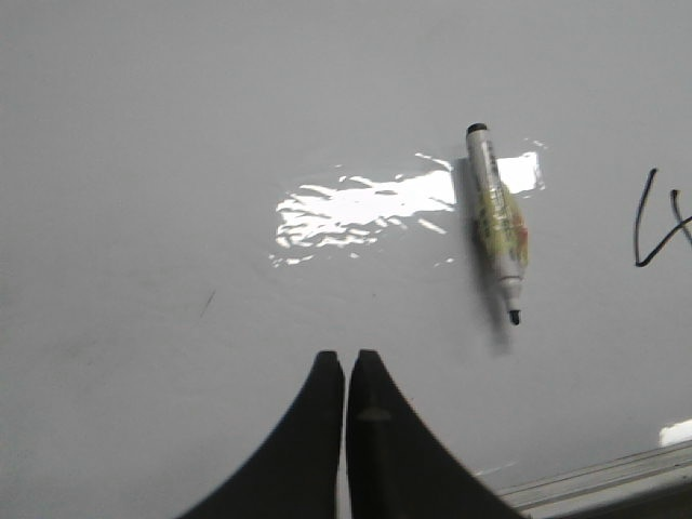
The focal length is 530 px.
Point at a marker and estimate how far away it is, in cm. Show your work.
Location: (503, 233)
Opposite edges: (478, 230), (521, 215)
Size in the image = sqrt((521 - 478)^2 + (230 - 215)^2) = 46 px
Actual size ≈ 2.9 cm
Depth = focal length * actual size / size in the image = 530 * 2.9 / 46 = 33.4 cm
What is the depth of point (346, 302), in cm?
30.9
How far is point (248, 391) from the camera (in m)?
0.287
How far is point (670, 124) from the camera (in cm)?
37.4
